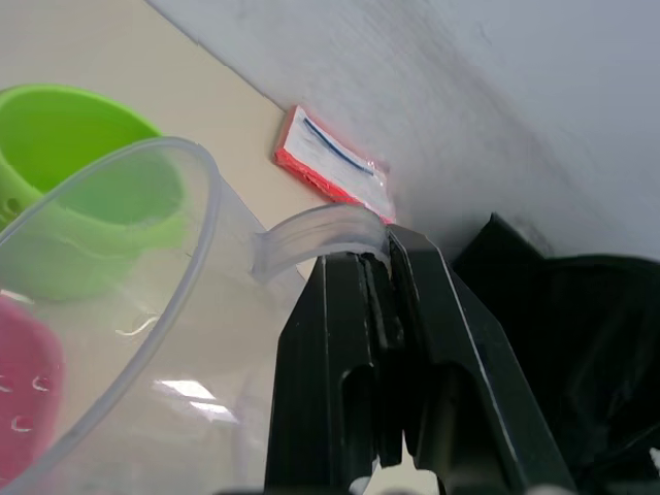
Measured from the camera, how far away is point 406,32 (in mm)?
591

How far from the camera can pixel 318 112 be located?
2.177ft

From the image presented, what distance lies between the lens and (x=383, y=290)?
0.070 meters

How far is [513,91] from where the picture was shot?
2.157 ft

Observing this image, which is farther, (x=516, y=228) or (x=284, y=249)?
(x=516, y=228)

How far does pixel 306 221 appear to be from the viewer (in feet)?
0.291

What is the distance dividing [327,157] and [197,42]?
0.827ft

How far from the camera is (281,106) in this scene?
2.151 feet

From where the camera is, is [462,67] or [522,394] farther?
[462,67]

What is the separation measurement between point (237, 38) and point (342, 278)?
614 millimetres

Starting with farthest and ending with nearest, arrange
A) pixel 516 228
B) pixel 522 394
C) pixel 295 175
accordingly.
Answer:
pixel 516 228 > pixel 295 175 > pixel 522 394

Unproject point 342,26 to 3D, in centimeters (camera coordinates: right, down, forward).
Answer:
(1.9, -31.5, 58.2)

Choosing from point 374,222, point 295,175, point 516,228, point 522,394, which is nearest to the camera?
point 522,394

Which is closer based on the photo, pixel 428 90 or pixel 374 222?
pixel 374 222

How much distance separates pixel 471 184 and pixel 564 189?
7.47 inches

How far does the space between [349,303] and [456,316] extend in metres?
0.017

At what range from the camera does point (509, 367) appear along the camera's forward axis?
61 mm

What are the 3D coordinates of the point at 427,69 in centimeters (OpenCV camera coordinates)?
(15.3, -27.2, 62.8)

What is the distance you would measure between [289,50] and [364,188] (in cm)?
23.6

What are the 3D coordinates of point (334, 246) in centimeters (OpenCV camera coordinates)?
(0.1, 0.1, 8.0)

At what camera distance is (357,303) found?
6.4cm

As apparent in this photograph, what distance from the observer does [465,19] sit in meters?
0.580

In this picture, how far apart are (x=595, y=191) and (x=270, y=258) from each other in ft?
2.901
